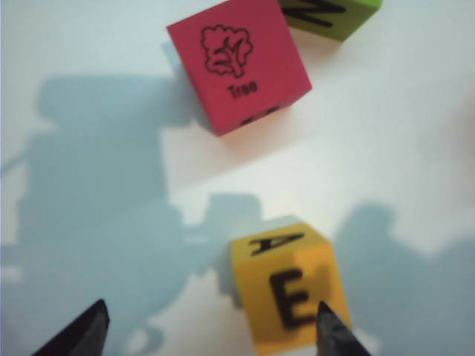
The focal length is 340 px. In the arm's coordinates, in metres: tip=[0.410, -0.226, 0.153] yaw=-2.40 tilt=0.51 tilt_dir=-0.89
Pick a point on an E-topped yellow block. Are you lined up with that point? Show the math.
E-topped yellow block: pixel (290, 293)
Going straight down, the gripper lands at: (222, 238)
Error right in the picture ≈ 0.035 m
Error up in the picture ≈ -0.018 m
Picture right, in the arm's axes = (cos(yaw), sin(yaw)) = (cos(-2.40), sin(-2.40)) = (-0.737, -0.675)
Picture up, in the arm's axes = (-sin(yaw), cos(yaw)) = (0.675, -0.737)
Move = error right × picture right + error up × picture up = 0.035 × (-0.737, -0.675) + (-0.018) × (0.675, -0.737) = (-0.038, -0.010) m
New position = tip + move = (0.410, -0.226) + (-0.038, -0.010) = (0.372, -0.236) m
Distance to move = √((-0.038)² + (-0.010)²) = 0.039 m
Lined up (within 0.02 m)? 0.039 ≥ 0.02, so no
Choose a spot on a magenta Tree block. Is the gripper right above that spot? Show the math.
Magenta Tree block: pixel (237, 64)
Going straight down, the gripper lands at: (222, 238)
Error right in the picture ≈ 0.007 m
Error up in the picture ≈ 0.090 m
Picture right, in the arm's axes = (cos(yaw), sin(yaw)) = (cos(-2.40), sin(-2.40)) = (-0.737, -0.675)
Picture up, in the arm's axes = (-sin(yaw), cos(yaw)) = (0.675, -0.737)
Move = error right × picture right + error up × picture up = 0.007 × (-0.737, -0.675) + 0.090 × (0.675, -0.737) = (0.056, -0.071) m
New position = tip + move = (0.410, -0.226) + (0.056, -0.071) = (0.466, -0.297) m
Distance to move = √(0.056² + (-0.071)²) = 0.090 m
Lined up (within 0.02 m)? 0.090 ≥ 0.02, so no
